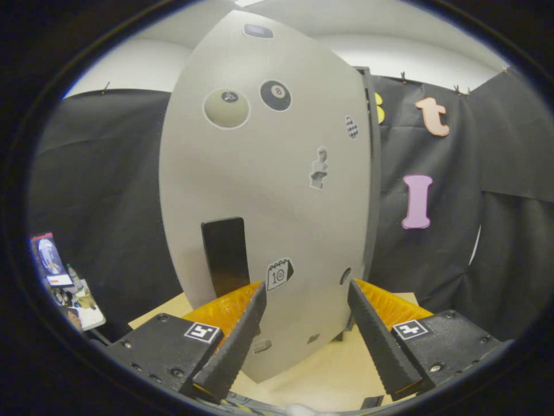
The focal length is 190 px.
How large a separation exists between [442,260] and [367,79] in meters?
1.17

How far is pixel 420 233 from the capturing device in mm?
825

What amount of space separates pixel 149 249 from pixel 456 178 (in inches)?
76.27

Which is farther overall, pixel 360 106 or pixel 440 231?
pixel 440 231

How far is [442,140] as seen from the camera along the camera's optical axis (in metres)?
0.69

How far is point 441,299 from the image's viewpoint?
775mm

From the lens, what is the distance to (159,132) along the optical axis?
40.05 inches

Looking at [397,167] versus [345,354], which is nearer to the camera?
[345,354]

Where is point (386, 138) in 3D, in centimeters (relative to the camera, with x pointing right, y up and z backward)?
(58.0, 44.5, -83.6)

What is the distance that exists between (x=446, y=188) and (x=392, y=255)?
0.55 metres

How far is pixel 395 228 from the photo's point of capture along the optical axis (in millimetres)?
885

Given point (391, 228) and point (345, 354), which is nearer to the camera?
point (345, 354)

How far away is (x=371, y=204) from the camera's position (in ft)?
1.27

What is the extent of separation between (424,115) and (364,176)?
0.91 meters

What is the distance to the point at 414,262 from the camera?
86.0 cm

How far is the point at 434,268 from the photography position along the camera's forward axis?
2.643 ft

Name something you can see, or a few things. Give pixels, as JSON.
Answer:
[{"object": "black rectangular handle", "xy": [224, 254]}, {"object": "shoe cabinet door", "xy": [272, 190]}, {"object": "small cluttered table", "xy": [71, 292]}]

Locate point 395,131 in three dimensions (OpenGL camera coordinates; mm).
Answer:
(629, 496, -807)
